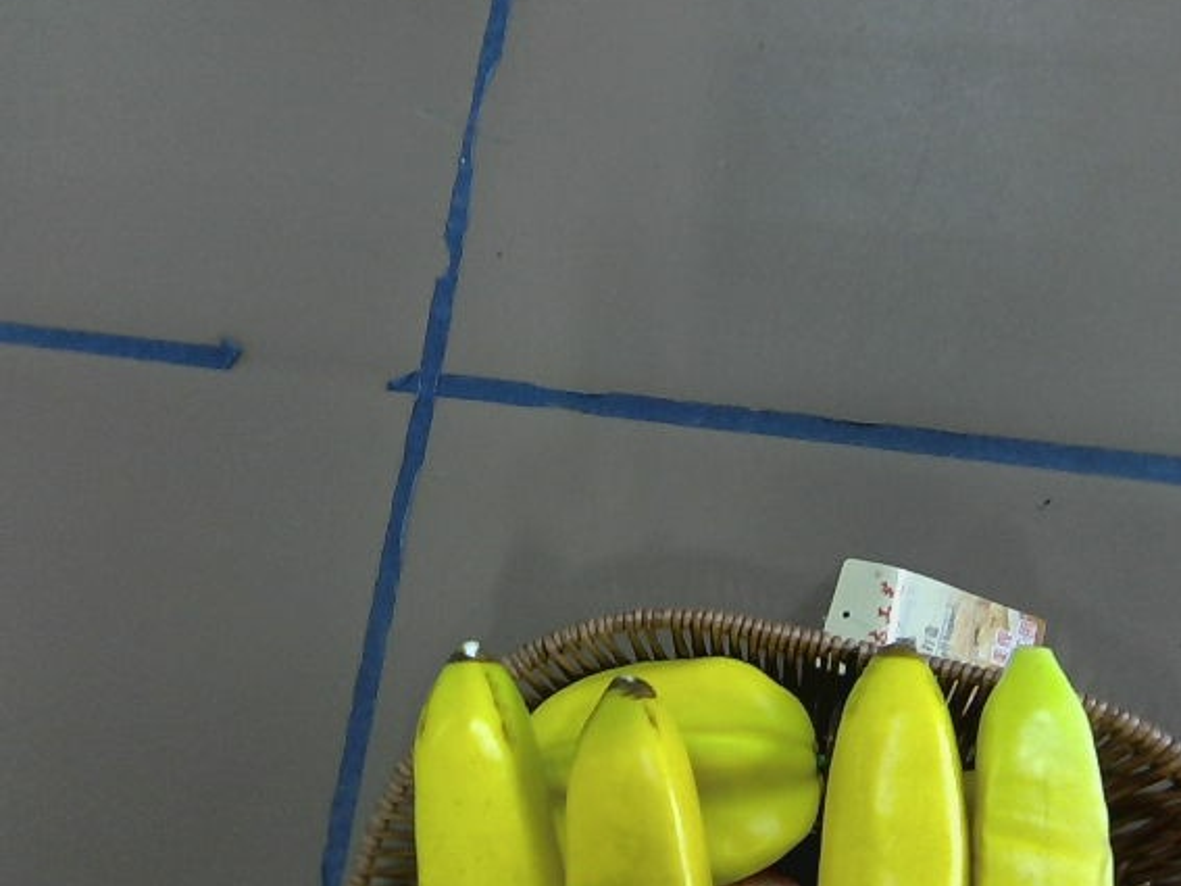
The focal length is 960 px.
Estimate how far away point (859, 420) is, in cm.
36.1
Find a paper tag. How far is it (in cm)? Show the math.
Position in the image: (882, 605)
Edge pixels: (835, 595), (1043, 637)
Size in the image = sqrt((1043 - 835)**2 + (637 - 595)**2) = 212 px
Real size ~ 7.3 cm
Distance from the camera = focal length * real size / size in the image = 960 * 7.3 / 212 = 33.1 cm
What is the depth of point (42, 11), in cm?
46.3
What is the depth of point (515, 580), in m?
0.37
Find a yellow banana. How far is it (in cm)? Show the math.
Position in the image: (488, 855)
Edge pixels: (415, 785), (542, 779)
Size in the image = sqrt((542 - 415)**2 + (785 - 779)**2) = 127 px
Real size ~ 3.5 cm
Distance from the camera = focal length * real size / size in the image = 960 * 3.5 / 127 = 26.5 cm
